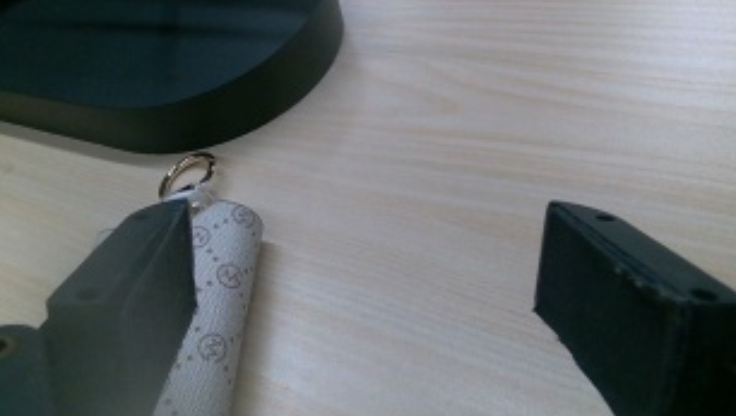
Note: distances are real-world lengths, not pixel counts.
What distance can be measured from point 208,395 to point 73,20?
0.298 m

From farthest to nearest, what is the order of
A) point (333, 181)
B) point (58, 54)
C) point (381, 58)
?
point (58, 54) → point (381, 58) → point (333, 181)

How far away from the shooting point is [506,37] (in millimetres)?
248

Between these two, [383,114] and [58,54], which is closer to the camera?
[383,114]

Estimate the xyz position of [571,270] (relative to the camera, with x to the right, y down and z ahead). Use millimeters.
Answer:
(34, 10, 91)

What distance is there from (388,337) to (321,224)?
0.052 meters

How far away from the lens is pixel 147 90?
267 mm

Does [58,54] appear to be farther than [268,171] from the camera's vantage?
Yes

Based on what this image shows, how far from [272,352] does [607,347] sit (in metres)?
0.115

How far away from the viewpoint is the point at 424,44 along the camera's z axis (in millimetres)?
254

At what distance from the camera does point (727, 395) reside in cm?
7.0

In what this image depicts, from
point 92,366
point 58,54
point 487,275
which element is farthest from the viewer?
point 58,54

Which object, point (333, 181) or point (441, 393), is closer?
point (441, 393)

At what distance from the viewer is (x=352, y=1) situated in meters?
0.288

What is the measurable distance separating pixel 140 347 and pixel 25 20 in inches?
14.72

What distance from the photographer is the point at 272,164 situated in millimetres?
222

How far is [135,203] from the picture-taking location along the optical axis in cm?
22.1

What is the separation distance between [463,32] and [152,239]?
212 mm

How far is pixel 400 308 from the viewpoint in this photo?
17.4 cm

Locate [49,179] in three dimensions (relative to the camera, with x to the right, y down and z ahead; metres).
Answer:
(-0.154, -0.014, 0.239)

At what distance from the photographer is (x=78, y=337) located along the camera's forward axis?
2.53 inches

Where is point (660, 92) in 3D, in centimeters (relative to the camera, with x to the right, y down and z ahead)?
(11.3, -4.5, 21.3)

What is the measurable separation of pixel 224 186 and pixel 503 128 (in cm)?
11.7
